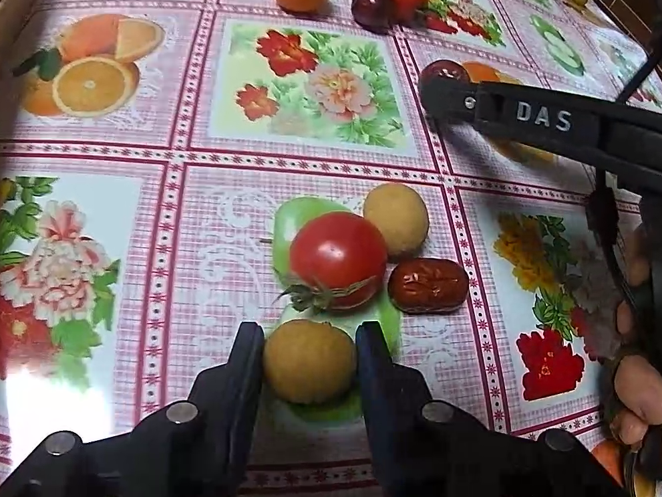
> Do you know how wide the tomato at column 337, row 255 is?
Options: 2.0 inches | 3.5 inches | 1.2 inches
1.2 inches
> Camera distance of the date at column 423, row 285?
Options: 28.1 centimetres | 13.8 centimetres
13.8 centimetres
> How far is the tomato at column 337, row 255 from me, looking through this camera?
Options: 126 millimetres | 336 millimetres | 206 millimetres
126 millimetres
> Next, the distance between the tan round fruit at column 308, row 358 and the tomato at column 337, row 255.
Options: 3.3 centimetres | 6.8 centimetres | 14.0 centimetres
3.3 centimetres
